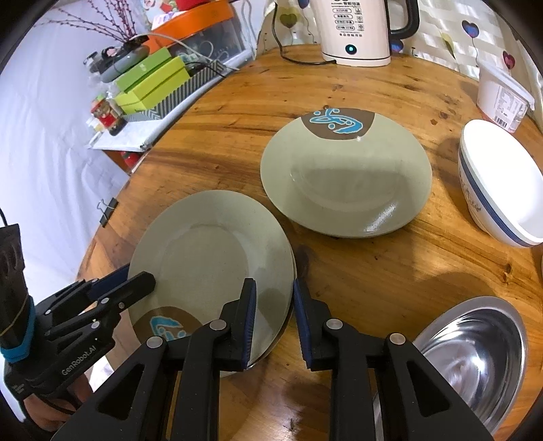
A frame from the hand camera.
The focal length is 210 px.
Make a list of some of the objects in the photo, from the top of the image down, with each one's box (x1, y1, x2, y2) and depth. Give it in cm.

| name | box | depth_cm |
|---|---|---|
| green box | [115, 57, 185, 106] | 32.3 |
| green box | [115, 67, 190, 115] | 36.8 |
| black binder clip | [96, 198, 118, 227] | 27.4 |

